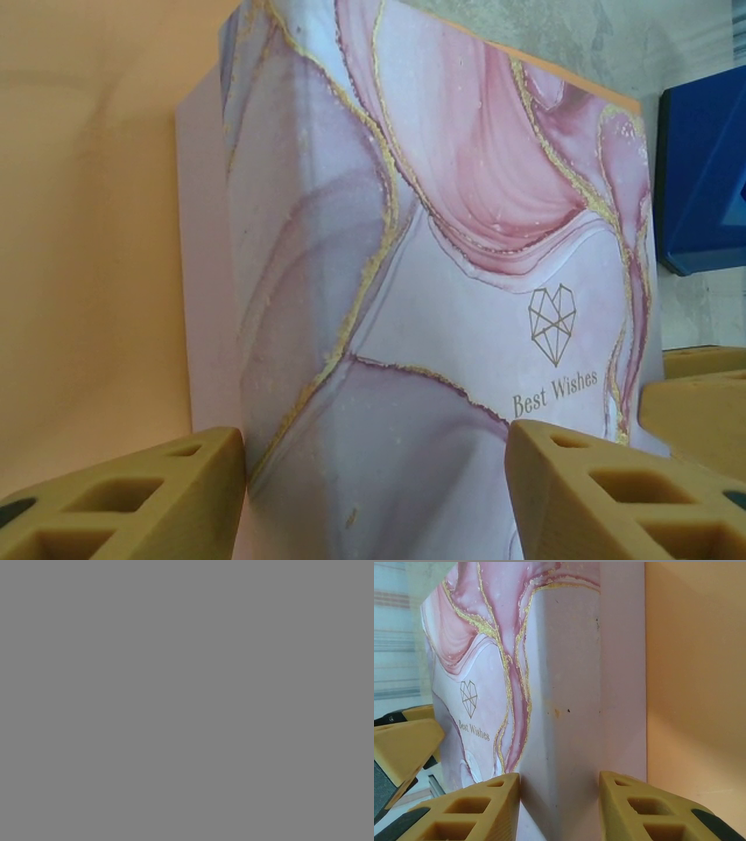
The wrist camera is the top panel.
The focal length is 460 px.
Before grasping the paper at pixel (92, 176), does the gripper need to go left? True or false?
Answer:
true
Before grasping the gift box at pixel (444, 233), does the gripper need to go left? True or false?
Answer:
false
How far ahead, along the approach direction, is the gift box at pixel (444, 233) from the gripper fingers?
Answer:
approx. 1.8 centimeters
